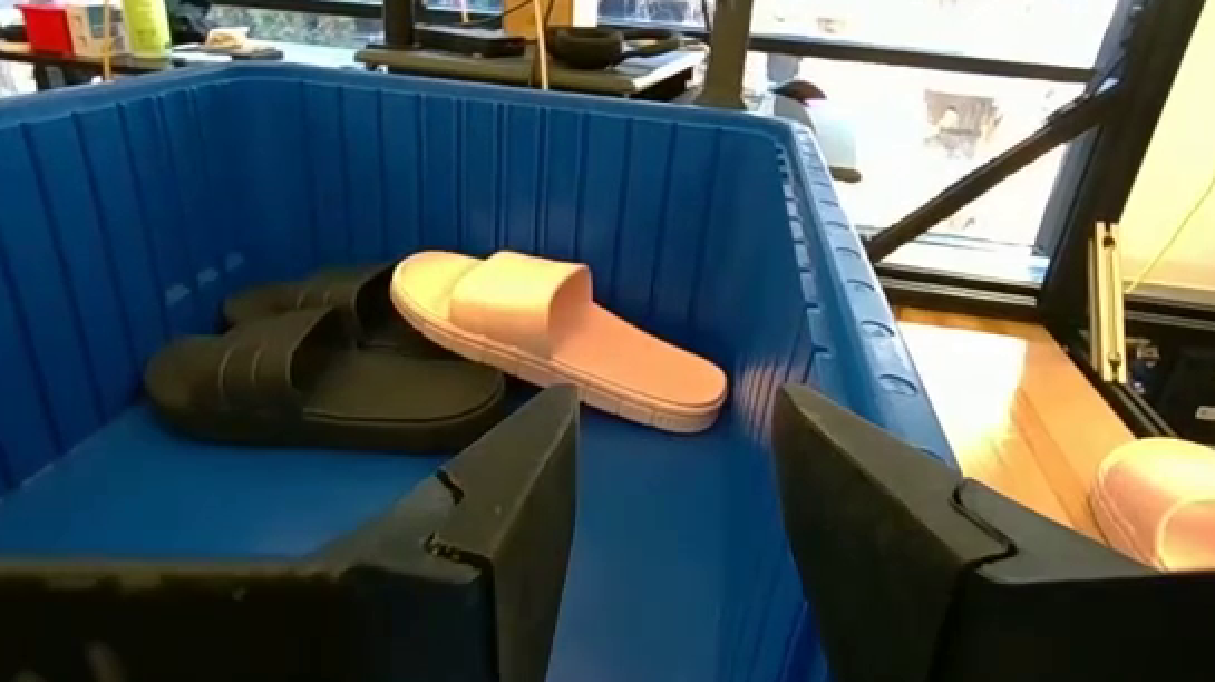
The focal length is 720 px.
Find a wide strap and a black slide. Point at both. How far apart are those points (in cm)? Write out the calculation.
Wide strap: pixel (525, 293), depth ≈ 49.3 cm
Black slide: pixel (277, 382), depth ≈ 43.9 cm
Difference across the image ≈ 15.5 cm
Depth difference = 49.3 - 43.9 = 5.4 cm
Distance = √(difference across the image² + depth difference²) = √(15.5² + 5.4²) = 16.4 cm
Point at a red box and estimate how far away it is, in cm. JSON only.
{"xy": [50, 34], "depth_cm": 210.1}
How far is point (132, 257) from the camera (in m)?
0.468
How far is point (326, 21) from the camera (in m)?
3.102
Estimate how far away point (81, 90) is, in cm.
42.2
